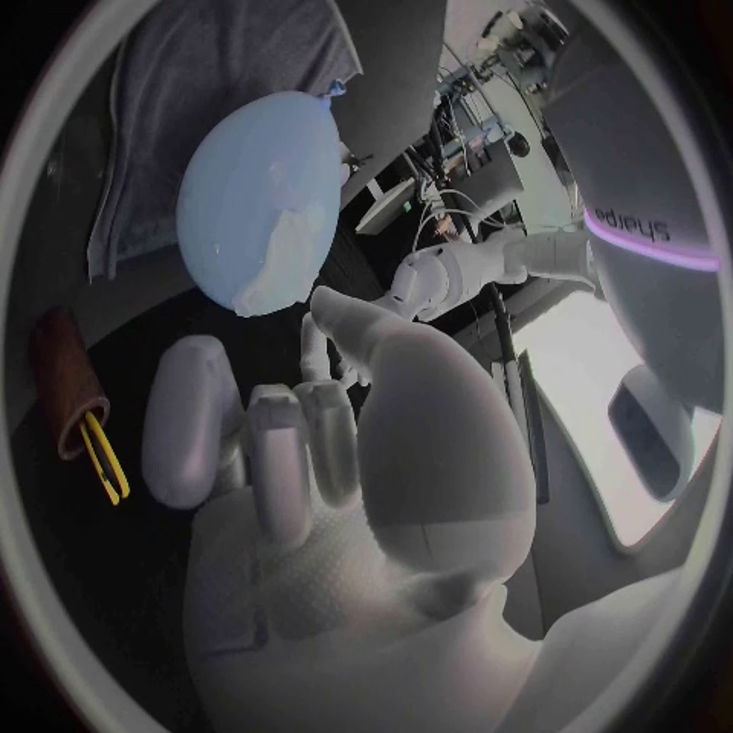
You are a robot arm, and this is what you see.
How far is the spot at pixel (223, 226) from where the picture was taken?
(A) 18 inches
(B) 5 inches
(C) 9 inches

(B)

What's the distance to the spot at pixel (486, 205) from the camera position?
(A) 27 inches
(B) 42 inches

(B)

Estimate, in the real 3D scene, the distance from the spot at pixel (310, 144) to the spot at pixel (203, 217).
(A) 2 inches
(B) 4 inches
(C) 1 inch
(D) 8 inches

(B)

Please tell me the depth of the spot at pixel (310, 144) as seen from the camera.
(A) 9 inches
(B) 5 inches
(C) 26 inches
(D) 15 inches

(B)

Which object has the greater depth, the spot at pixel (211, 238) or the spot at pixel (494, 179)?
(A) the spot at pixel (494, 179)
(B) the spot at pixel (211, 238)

(A)

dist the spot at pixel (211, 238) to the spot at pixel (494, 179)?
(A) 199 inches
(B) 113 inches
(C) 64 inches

(C)

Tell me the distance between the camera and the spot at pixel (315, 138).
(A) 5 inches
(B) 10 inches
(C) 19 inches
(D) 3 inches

(A)

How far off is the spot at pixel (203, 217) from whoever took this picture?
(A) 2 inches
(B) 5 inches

(B)

